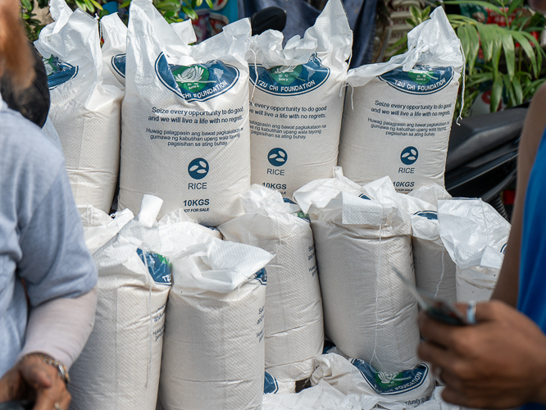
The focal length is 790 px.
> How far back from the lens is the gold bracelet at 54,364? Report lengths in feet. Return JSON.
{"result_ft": 3.6}
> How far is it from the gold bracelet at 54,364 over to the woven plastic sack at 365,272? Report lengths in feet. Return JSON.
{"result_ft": 3.1}
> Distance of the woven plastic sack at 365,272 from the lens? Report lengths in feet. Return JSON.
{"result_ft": 6.1}
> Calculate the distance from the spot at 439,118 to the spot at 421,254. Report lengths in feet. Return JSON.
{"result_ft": 1.2}
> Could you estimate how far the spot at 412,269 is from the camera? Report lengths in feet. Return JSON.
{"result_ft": 6.4}
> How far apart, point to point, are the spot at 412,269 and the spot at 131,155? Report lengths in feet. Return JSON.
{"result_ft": 2.4}
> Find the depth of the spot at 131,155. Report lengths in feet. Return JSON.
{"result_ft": 6.0}
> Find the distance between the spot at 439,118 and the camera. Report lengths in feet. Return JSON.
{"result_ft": 6.7}
